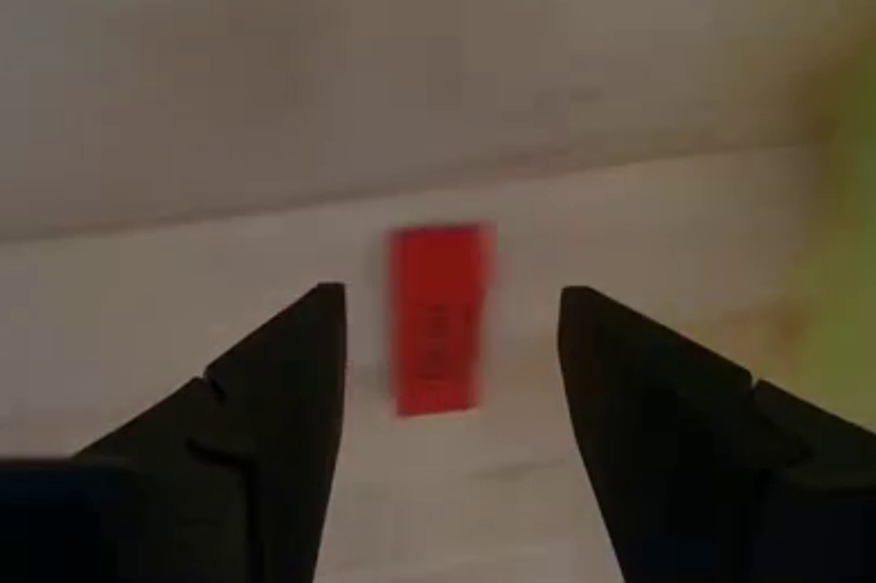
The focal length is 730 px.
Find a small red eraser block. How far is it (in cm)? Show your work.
Position in the image: (438, 255)
Endpoints: (395, 320), (478, 320)
Size in the image = 478 − 395 = 83 px
True size ≈ 1.9 cm
Distance from the camera = focal length × true size ÷ size in the image = 730 × 1.9 ÷ 83 = 16.7 cm
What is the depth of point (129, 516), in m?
0.038
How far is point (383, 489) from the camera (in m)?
0.197
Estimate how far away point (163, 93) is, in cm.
13.0
